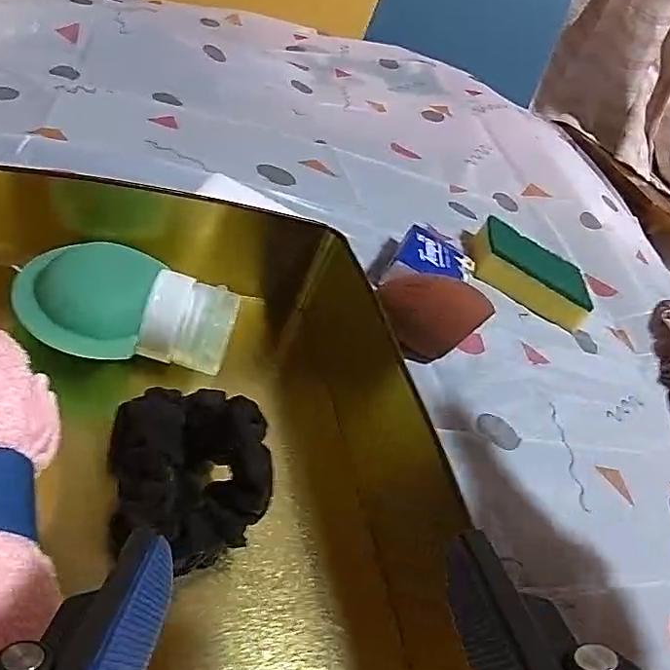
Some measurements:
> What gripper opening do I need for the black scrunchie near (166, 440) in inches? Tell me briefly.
Approximately 1.9in.
